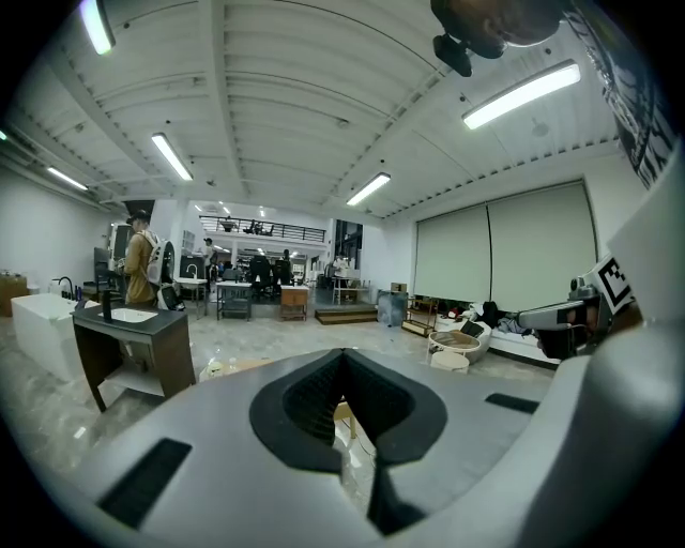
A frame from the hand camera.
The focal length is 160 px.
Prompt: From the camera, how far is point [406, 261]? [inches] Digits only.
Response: 153.9

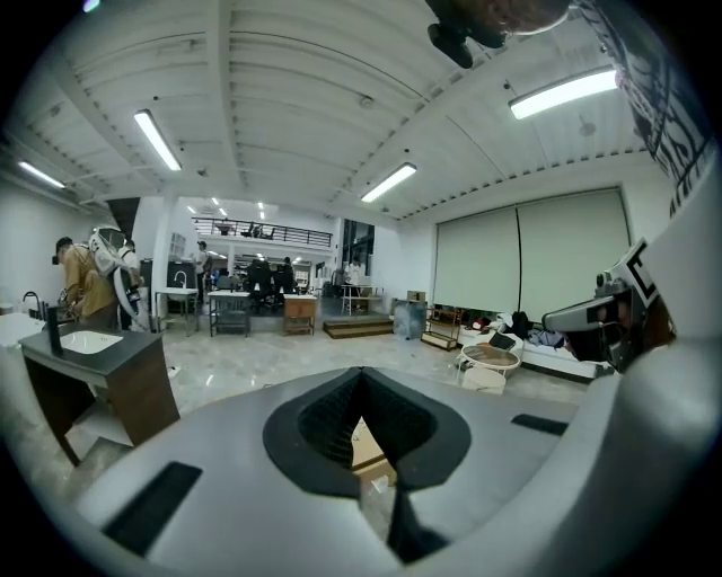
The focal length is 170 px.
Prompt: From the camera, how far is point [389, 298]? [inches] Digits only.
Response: 186.6

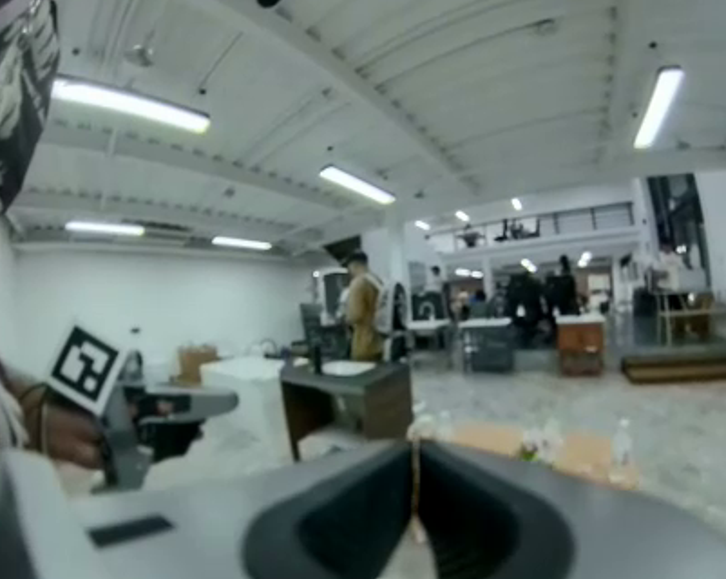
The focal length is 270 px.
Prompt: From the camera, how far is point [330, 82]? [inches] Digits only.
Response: 67.0

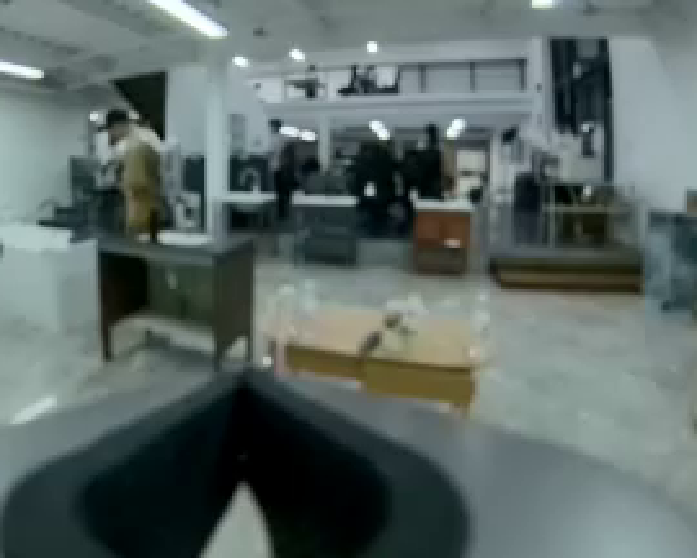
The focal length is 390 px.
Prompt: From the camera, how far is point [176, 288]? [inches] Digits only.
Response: 81.7

